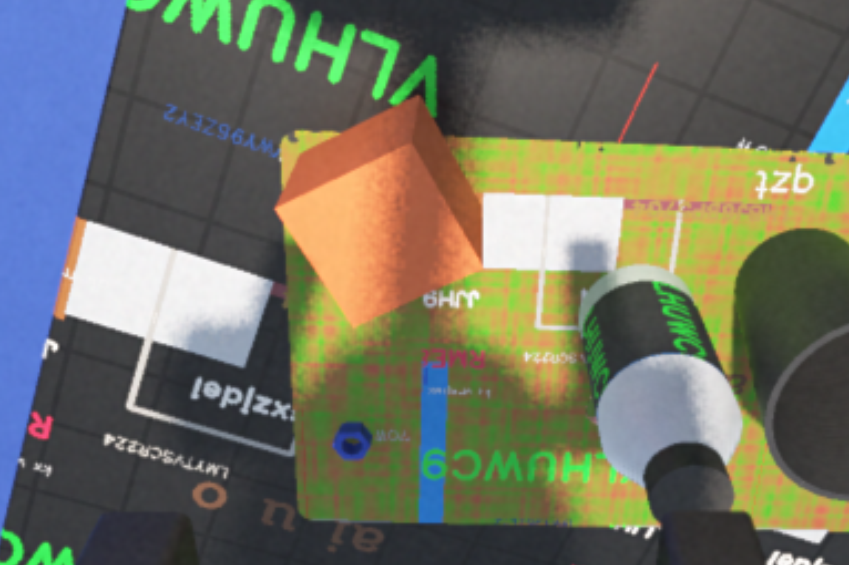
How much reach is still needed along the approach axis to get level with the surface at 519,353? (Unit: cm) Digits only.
27.4
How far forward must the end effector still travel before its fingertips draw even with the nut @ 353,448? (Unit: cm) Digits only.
26.7
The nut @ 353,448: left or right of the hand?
left
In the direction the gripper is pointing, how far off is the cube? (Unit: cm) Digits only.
21.7
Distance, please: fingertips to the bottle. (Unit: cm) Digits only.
22.3
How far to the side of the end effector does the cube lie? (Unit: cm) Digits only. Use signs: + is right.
-3.2
